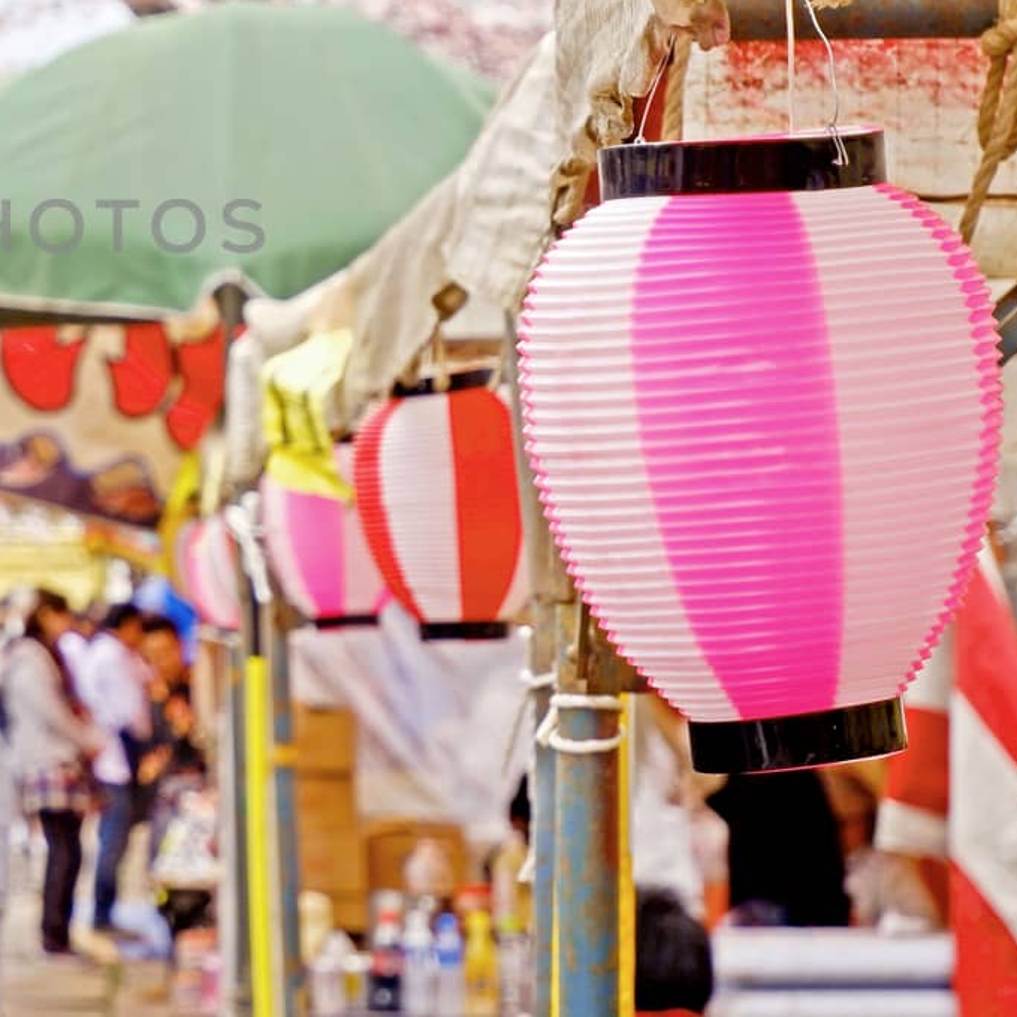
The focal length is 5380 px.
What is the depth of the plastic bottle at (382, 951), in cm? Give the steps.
Edges: (389, 889), (384, 1013)
Actual span ≈ 39.8 cm
Span in pixels = √((389 − 384)² + (1013 − 889)²) = 124 px
Distance = focal length × actual span / span in pixels = 5380 × 39.8 / 124 = 1726.8 cm
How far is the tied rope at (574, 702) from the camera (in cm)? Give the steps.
Edges: (535, 727), (630, 727)
Actual span ≈ 10.4 cm
Span in pixels = 630 − 535 = 95 px
Distance = focal length × actual span / span in pixels = 5380 × 10.4 / 95 = 589.0 cm
